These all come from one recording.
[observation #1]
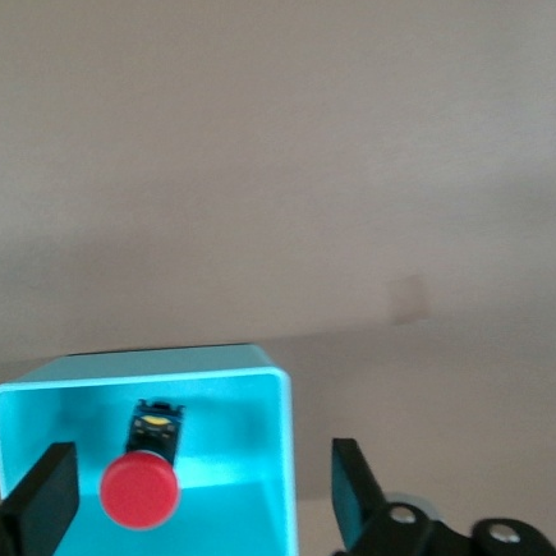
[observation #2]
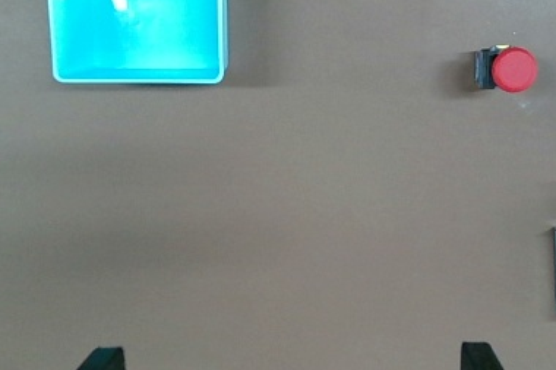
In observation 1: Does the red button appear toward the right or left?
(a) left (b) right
a
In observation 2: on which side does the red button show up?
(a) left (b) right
b
